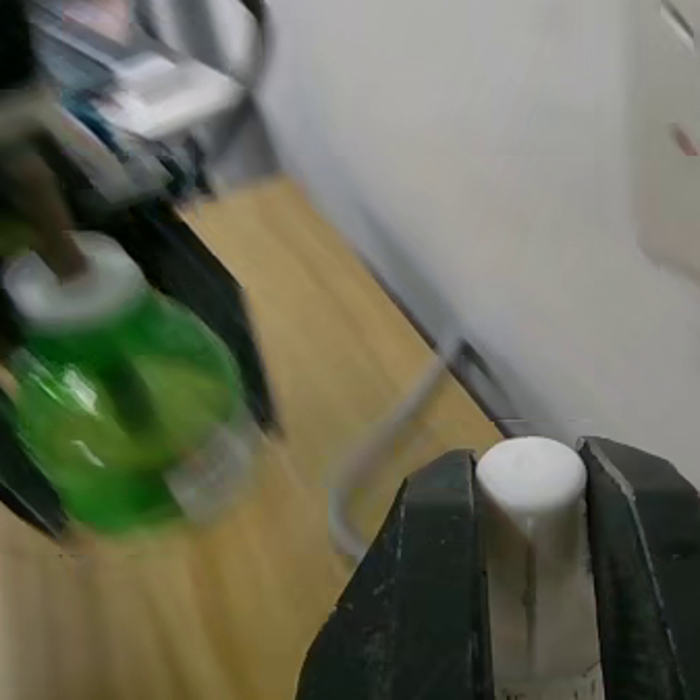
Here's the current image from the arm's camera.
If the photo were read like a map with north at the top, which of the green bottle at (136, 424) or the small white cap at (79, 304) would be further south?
the green bottle
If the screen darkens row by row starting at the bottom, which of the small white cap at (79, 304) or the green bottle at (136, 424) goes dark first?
the green bottle
